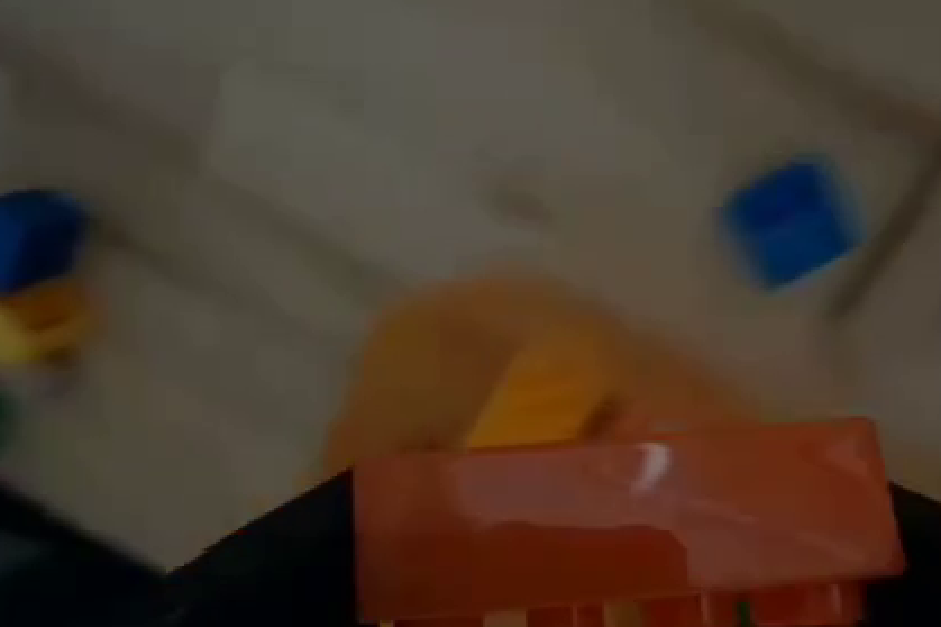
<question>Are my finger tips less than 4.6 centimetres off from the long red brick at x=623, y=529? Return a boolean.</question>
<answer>true</answer>
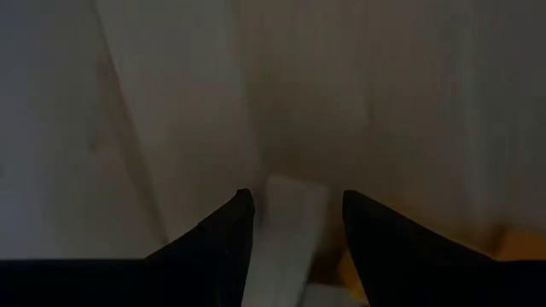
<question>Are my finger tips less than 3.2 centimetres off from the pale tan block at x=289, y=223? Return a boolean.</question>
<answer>true</answer>
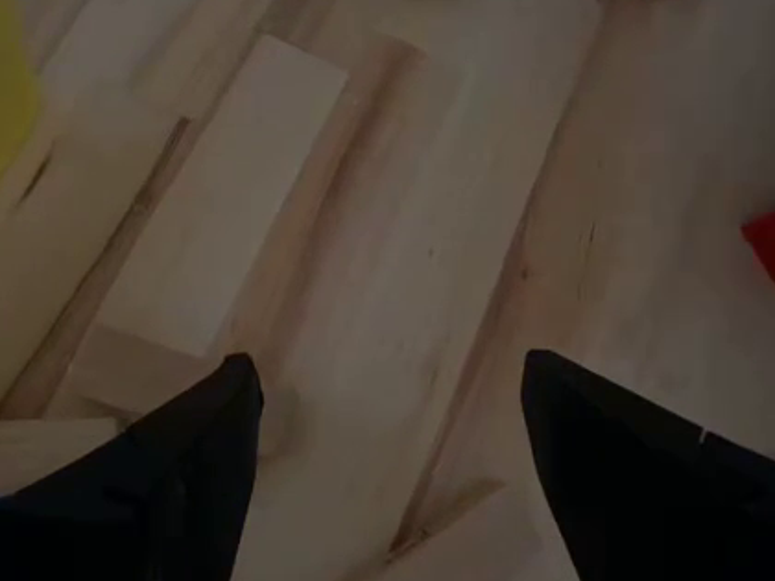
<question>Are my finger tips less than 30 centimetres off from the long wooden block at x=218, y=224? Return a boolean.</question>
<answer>true</answer>
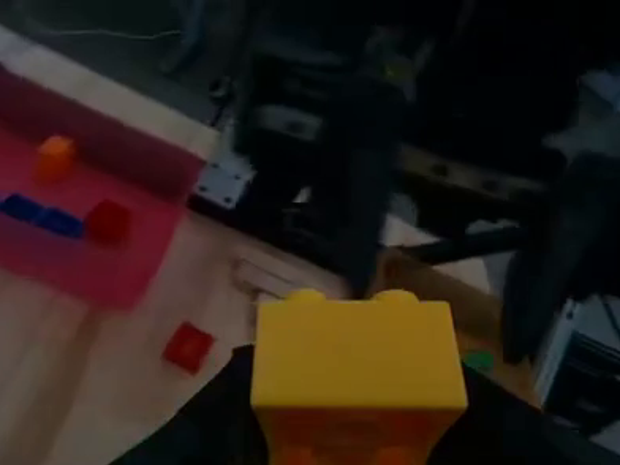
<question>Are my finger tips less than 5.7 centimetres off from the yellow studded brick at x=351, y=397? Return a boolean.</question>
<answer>true</answer>
